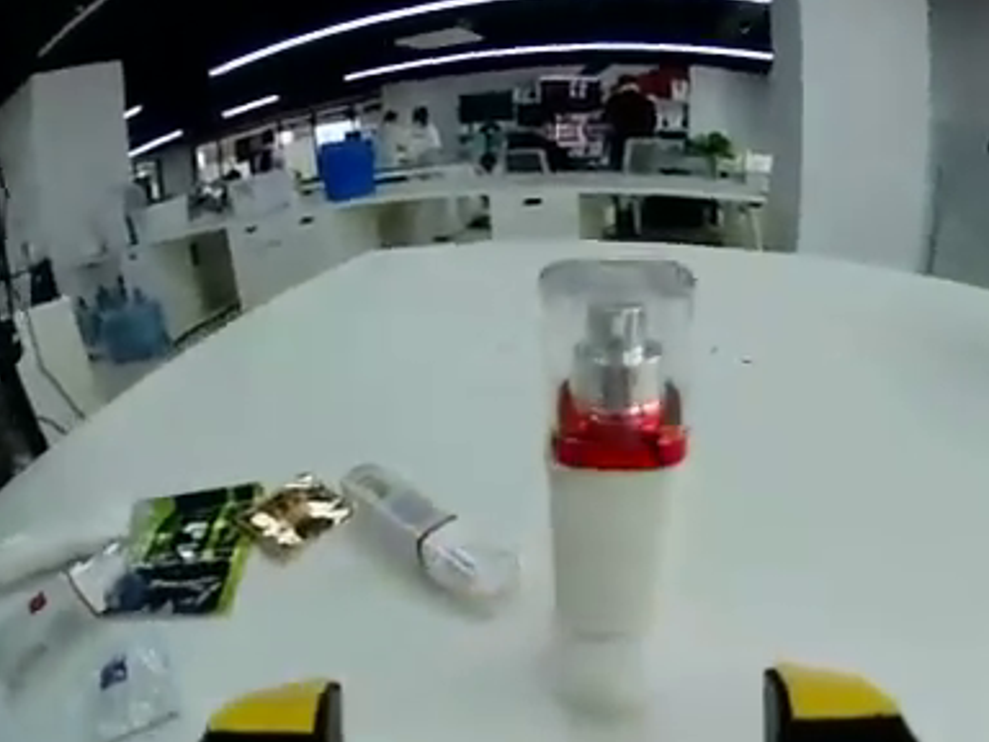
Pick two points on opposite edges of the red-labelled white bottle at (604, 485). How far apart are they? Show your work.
Real span ≈ 3.5 cm
Edges: (552, 485), (678, 485)
Span in pixels = 678 - 552 = 126 px
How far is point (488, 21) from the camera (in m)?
4.40
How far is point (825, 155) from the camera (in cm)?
201.3
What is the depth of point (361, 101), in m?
4.60
